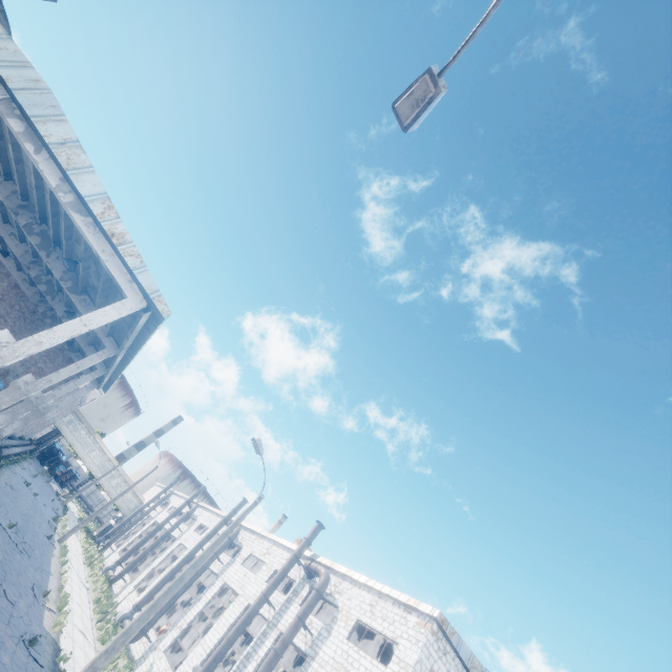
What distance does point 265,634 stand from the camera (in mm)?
19672

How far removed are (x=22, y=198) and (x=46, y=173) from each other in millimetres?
7484

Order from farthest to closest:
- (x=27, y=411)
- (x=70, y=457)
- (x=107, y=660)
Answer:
(x=70, y=457)
(x=27, y=411)
(x=107, y=660)

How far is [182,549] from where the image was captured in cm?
3681

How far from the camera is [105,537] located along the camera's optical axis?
4778 cm

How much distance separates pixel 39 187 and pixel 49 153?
457cm

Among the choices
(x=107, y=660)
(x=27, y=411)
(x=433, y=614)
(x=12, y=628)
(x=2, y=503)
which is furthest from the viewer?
(x=2, y=503)

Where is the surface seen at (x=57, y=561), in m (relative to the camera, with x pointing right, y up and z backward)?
(-20.13, -16.27, -24.27)

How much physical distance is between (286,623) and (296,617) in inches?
98.6

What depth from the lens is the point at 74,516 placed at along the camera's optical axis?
4894cm

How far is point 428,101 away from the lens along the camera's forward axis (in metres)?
4.79

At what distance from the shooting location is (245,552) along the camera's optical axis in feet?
92.4

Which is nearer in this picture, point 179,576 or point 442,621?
point 179,576

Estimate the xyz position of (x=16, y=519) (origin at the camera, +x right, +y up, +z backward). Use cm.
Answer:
(-2120, -1215, -2228)

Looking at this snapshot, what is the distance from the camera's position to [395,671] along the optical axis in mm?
14383

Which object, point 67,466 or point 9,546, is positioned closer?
point 9,546

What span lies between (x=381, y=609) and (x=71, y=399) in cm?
2443

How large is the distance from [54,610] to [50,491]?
121 feet

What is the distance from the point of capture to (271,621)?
2031cm

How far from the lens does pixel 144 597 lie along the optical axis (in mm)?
27875

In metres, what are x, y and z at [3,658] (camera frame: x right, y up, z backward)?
(-10.62, -10.32, -10.73)

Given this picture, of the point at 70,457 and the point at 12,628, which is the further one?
the point at 70,457

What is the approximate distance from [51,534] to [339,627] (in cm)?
2406
